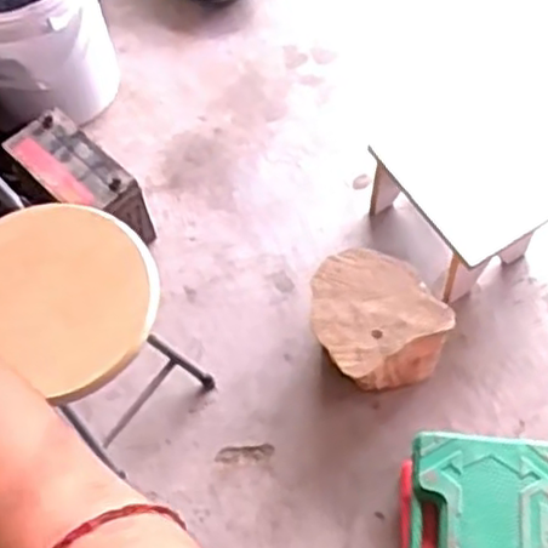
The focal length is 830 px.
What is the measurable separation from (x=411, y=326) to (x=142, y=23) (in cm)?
93.8

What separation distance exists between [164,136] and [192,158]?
0.069 metres

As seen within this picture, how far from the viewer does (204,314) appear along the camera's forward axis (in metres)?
1.494

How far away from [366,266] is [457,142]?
1.567 ft

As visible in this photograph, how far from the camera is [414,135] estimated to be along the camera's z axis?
5.560ft

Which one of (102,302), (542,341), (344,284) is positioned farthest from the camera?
(542,341)

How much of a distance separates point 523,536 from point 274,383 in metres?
0.507

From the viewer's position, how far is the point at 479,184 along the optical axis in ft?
5.522

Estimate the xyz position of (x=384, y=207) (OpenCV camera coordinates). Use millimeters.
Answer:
(218, -130, 1622)

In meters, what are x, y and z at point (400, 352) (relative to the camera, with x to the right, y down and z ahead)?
(0.204, 0.126, 1.317)

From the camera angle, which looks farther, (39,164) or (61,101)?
(61,101)

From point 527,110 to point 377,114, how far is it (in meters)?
0.382

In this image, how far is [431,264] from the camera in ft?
5.264

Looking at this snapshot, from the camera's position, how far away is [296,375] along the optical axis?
4.768 ft

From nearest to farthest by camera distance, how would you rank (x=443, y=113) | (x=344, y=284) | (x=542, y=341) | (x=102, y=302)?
1. (x=102, y=302)
2. (x=344, y=284)
3. (x=542, y=341)
4. (x=443, y=113)

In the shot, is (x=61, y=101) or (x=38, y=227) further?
(x=61, y=101)

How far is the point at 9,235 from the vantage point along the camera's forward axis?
113.0 cm

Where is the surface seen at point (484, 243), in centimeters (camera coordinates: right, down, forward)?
(42.2, -6.2, 164.5)

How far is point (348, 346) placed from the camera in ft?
4.313

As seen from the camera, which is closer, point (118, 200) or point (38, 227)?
point (38, 227)

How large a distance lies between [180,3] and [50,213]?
869mm

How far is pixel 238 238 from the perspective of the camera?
1.580 m

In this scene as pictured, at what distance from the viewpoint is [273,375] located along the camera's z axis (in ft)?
4.787
